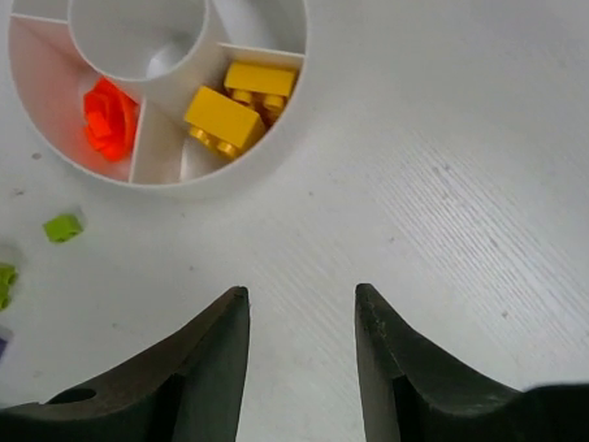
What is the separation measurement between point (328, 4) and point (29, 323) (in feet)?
0.929

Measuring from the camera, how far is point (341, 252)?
0.325 meters

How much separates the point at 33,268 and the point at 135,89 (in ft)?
0.576

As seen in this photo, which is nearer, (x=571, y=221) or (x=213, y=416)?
(x=213, y=416)

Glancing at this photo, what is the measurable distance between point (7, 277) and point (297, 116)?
0.682 feet

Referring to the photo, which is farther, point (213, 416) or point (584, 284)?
point (584, 284)

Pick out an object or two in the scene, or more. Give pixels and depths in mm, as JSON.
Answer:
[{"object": "dish", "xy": [295, 25], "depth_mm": 260}]

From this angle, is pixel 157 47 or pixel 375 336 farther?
pixel 157 47

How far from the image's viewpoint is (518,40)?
32.5 cm

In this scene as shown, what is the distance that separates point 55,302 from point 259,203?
0.481ft

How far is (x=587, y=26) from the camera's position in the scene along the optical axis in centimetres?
32.2

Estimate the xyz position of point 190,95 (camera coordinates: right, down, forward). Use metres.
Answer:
(-0.049, -0.059, 0.247)

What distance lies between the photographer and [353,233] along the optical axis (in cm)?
32.5

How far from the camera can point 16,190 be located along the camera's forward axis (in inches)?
13.49

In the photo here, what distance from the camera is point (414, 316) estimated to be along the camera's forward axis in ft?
1.049

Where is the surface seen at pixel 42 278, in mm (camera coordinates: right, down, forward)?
(-163, 37, 338)

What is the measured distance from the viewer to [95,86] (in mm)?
295

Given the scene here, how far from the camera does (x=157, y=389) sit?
0.252 feet
